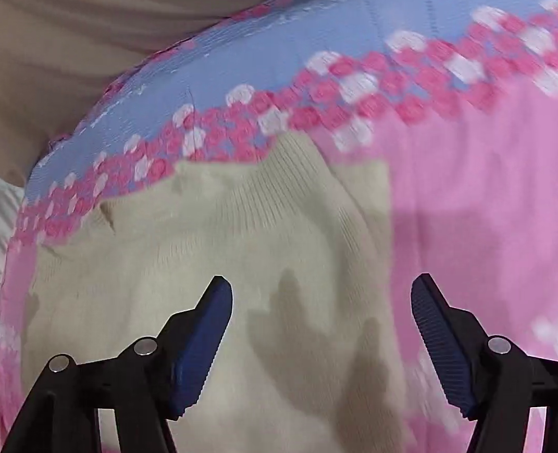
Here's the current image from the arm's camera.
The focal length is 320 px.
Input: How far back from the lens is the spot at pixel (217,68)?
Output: 40.8 cm.
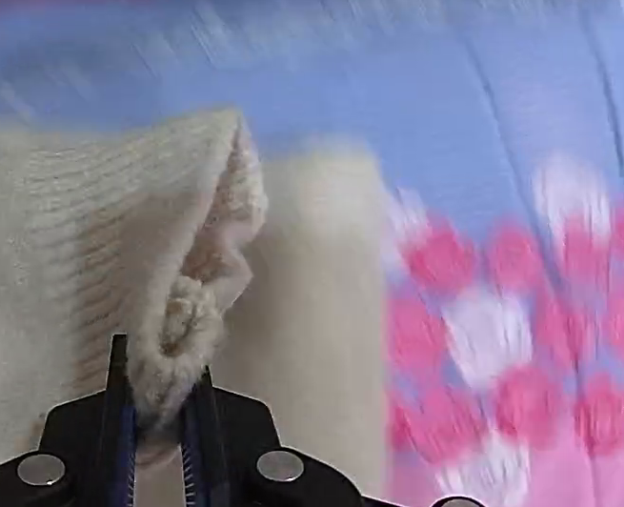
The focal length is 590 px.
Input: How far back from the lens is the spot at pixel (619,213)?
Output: 25.0 cm.
